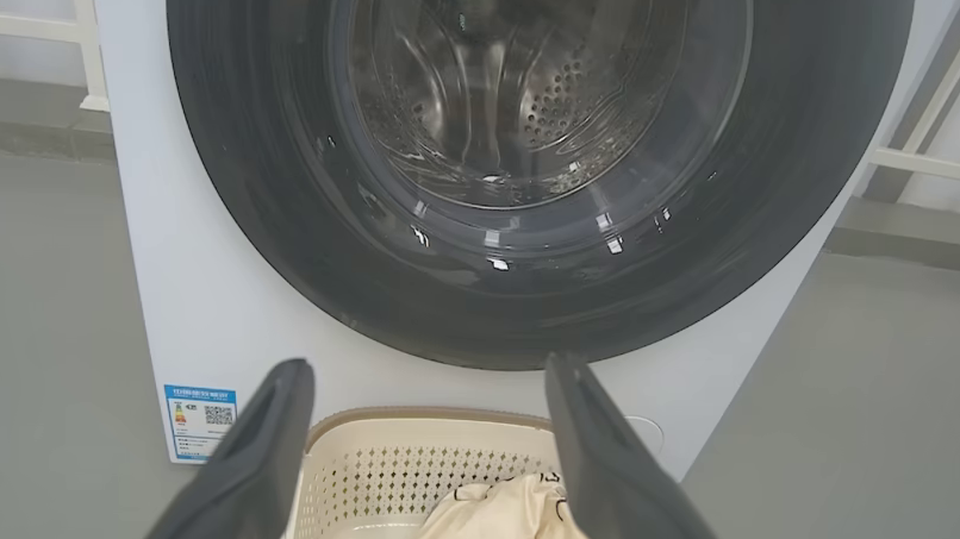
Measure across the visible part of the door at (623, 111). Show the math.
Real size ≈ 45.6 cm
Opposite edges: (184, 111), (880, 111)
Apparent size = 880 − 184 = 696 px
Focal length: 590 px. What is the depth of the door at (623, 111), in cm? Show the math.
Depth = focal length × real size ÷ apparent size = 590 × 45.6 ÷ 696 = 38.7 cm
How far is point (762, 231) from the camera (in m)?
0.439
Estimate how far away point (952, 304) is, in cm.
119.3
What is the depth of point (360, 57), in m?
0.412
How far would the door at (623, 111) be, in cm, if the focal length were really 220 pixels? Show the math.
Depth = focal length × real size ÷ apparent size = 220 × 45.6 ÷ 696 = 14.4 cm
